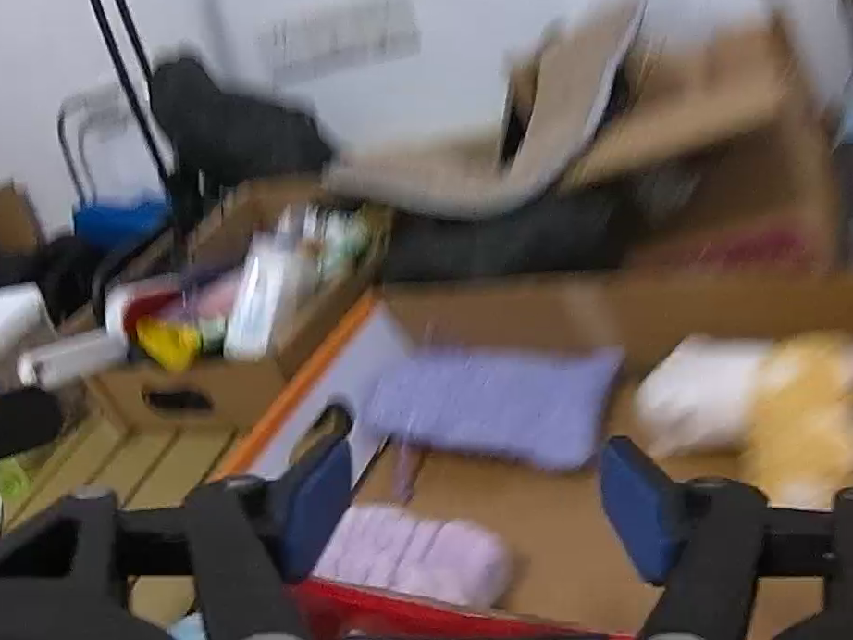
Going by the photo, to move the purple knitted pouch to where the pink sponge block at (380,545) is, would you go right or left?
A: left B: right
A
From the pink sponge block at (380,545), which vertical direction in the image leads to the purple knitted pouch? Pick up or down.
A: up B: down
A
